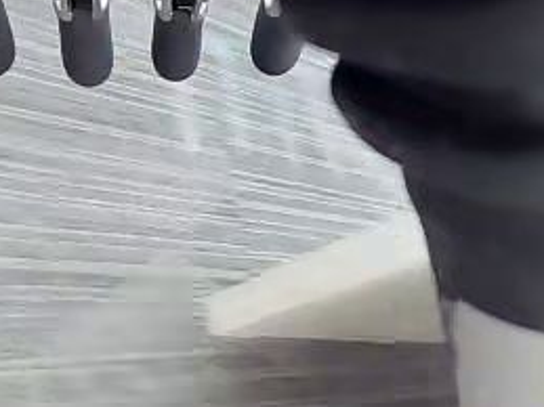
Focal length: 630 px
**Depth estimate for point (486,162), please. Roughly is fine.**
0.07 m

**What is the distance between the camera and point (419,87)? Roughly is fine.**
0.07 m

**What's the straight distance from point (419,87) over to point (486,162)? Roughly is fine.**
0.01 m

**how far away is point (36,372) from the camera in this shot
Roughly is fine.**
0.50 m

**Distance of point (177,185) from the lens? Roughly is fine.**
0.64 m

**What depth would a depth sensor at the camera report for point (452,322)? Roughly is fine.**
0.10 m

